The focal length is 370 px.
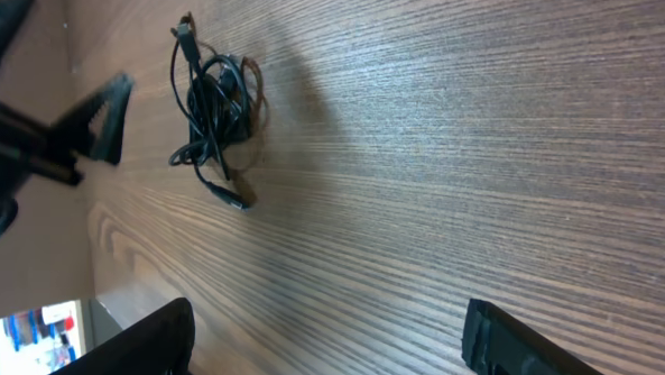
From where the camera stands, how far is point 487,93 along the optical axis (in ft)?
0.539

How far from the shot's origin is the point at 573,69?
140mm

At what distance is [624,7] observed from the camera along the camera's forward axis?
12.7 cm

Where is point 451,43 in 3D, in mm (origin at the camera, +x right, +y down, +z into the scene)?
(57, -69, 173)

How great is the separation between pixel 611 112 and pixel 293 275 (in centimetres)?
22.4

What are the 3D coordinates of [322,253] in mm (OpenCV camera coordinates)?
(-7, 46, 257)

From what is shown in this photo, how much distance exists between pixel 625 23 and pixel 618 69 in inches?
0.62

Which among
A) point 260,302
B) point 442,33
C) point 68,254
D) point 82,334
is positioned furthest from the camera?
point 82,334

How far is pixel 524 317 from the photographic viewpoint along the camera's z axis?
0.537ft

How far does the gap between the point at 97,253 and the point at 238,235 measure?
0.621 m

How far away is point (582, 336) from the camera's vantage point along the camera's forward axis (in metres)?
0.148

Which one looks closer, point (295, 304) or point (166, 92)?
point (295, 304)

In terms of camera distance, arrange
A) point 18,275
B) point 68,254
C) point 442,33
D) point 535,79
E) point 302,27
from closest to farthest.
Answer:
point 535,79, point 442,33, point 302,27, point 18,275, point 68,254

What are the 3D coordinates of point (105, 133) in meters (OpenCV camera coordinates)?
(-0.188, -0.045, 0.299)

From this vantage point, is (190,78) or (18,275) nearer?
(190,78)

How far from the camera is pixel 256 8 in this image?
0.281 metres

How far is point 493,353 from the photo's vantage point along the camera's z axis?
0.267ft

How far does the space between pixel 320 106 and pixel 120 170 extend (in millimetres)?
485

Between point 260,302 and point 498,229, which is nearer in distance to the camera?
point 498,229

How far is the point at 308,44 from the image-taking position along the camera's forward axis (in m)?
0.243

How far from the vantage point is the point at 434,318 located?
0.198 meters

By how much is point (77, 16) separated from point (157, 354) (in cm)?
83.0

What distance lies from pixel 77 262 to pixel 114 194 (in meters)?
0.304
